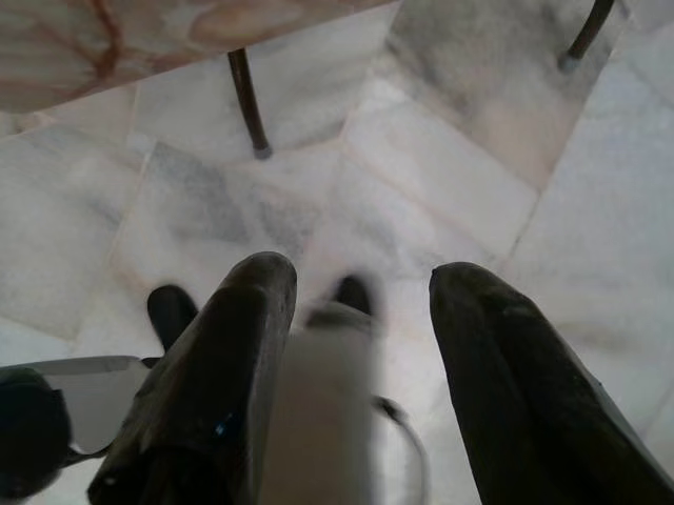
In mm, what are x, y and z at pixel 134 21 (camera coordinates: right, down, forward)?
(-151, -173, 324)

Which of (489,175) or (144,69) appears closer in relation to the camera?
(144,69)

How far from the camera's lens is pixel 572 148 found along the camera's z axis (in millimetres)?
655

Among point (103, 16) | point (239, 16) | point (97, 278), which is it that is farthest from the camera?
point (97, 278)

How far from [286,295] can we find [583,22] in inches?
30.17

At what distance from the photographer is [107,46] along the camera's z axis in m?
0.343

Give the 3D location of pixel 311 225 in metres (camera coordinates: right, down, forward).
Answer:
(-0.031, -0.032, 0.652)

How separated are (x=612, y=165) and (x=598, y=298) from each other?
0.695ft

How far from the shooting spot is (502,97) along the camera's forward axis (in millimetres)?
651

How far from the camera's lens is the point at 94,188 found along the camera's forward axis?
2.108 feet

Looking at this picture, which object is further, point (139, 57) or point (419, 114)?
point (419, 114)

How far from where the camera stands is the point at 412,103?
0.649 meters

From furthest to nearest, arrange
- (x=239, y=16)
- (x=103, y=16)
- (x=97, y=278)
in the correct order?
(x=97, y=278)
(x=239, y=16)
(x=103, y=16)

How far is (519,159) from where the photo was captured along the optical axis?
65.5cm

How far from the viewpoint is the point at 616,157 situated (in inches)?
25.98

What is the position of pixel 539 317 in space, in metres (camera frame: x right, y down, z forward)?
(0.035, 0.012, 0.069)

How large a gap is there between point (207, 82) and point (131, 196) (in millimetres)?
209

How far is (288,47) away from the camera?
644 millimetres

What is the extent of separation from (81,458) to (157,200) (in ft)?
1.272

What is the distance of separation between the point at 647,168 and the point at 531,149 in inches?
7.53

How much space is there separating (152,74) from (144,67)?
0.044ft

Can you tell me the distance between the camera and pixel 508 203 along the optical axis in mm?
657

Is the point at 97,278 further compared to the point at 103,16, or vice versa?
the point at 97,278
